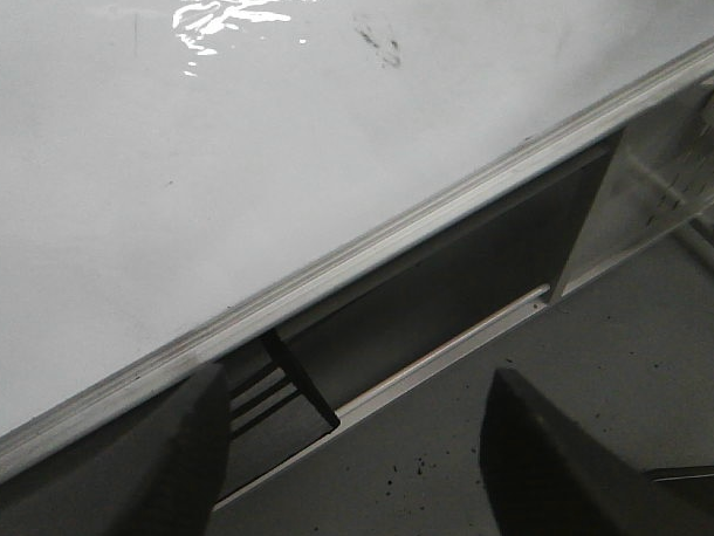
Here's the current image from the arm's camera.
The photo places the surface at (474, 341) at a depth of 0.70m.
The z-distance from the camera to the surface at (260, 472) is 0.62m.
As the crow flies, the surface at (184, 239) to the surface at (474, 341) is 0.50m.
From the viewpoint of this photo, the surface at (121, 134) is 0.23m away.
